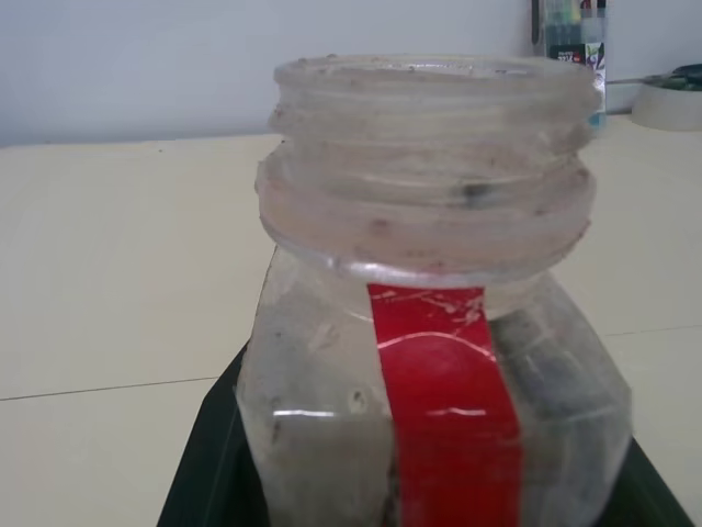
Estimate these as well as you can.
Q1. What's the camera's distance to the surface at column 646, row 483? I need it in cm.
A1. 6.5 centimeters

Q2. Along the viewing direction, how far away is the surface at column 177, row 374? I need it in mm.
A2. 223 millimeters

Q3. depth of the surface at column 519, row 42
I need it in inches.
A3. 20.6 inches

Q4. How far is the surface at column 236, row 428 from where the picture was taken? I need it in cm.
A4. 6.5 centimeters

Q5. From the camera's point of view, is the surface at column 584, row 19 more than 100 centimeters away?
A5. no

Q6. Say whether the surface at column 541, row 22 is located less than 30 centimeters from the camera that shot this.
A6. no

